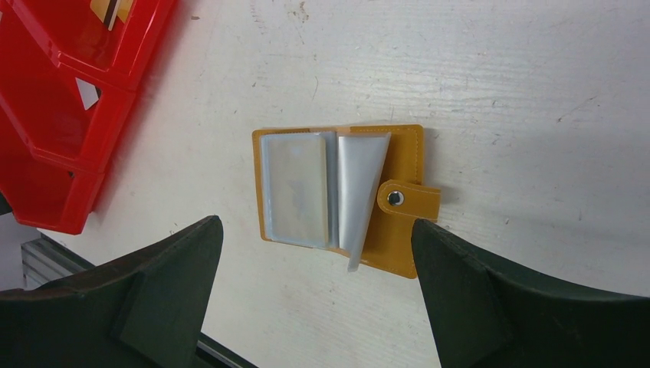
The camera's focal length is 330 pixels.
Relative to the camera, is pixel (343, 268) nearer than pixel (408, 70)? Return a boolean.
False
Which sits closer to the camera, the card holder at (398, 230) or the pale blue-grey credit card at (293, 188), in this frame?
Should be the card holder.
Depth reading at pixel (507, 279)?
Somewhere near 78 millimeters.
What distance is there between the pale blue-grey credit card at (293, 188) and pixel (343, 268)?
Just about 80 millimeters.
